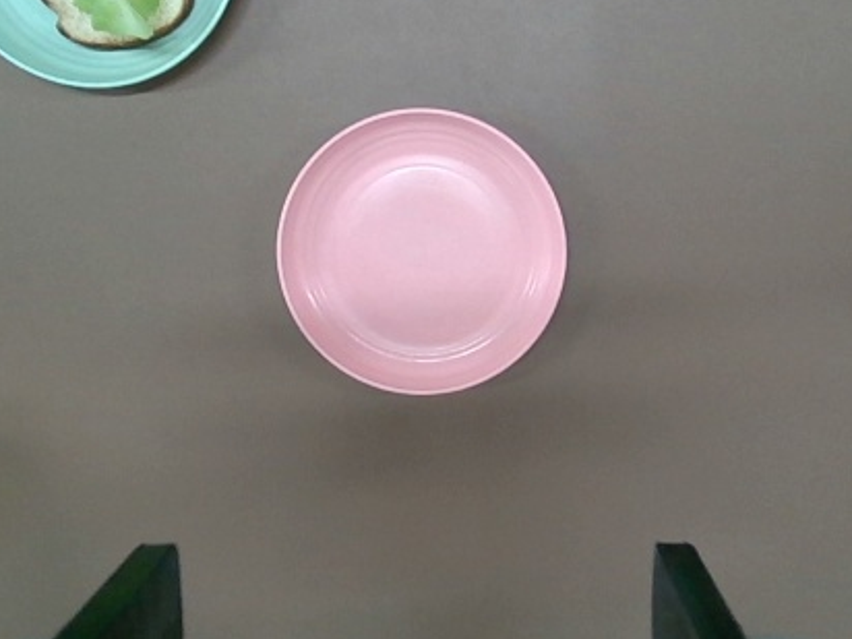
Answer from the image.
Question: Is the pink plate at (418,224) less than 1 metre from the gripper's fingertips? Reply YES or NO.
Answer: YES

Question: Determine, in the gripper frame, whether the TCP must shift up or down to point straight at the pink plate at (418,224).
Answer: up

